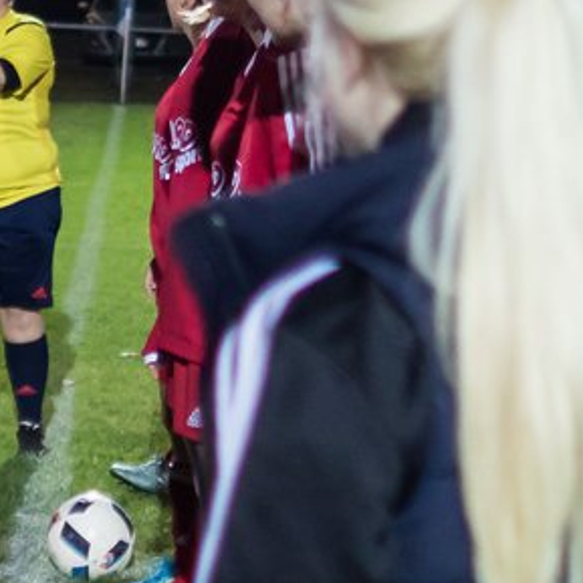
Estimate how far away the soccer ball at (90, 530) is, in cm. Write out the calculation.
Edges: (91, 489), (91, 582)
Physical size ≈ 28.9 cm
Size in pixels = 582 - 489 = 93 px
Focal length ≈ 2160 px
Depth = focal length × physical size / size in pixels = 2160 × 28.9 / 93 = 671.2 cm
